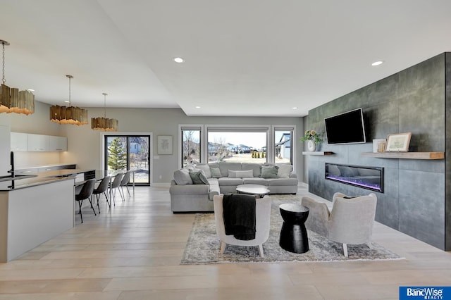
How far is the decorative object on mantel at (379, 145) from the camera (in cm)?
339.5
